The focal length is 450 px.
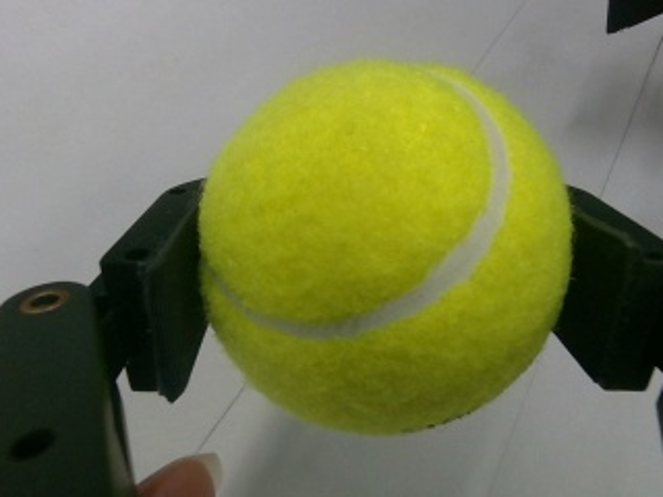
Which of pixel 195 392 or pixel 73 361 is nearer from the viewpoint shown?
pixel 73 361

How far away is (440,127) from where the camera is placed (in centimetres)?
6.7

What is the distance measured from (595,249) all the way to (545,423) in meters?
0.11

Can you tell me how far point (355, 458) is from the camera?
0.15 metres

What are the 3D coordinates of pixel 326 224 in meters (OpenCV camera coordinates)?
(-0.001, -0.003, 0.065)

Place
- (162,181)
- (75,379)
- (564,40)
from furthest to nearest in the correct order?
(564,40) → (162,181) → (75,379)

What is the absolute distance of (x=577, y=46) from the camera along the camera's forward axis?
0.29m

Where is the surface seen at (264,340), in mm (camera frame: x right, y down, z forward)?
(-11, 15, 74)

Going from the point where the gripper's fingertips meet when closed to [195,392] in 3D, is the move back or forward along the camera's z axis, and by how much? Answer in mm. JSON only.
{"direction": "forward", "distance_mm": 52}

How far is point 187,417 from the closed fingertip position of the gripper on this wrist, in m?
0.10

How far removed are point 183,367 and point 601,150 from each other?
253mm

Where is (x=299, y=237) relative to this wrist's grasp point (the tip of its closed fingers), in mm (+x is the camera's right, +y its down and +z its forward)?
(-12, 3, -41)

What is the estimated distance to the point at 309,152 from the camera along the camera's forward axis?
0.222ft

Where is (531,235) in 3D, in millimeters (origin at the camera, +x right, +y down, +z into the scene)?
(30, -2, 67)

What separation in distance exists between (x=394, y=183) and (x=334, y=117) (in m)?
0.01

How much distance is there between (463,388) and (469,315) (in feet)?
0.04

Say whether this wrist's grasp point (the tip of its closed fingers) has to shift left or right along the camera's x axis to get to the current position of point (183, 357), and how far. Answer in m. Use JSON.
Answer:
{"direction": "left", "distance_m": 0.036}

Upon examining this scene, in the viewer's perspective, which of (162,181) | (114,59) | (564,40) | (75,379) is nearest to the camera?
(75,379)

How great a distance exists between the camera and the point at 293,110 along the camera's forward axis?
0.07m

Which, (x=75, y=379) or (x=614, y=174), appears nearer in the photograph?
(x=75, y=379)

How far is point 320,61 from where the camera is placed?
25.5 centimetres

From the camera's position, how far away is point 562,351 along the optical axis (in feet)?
0.60

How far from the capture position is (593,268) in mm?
86

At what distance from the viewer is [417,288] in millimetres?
64

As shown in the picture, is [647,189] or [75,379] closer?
[75,379]

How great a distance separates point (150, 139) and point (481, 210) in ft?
0.61
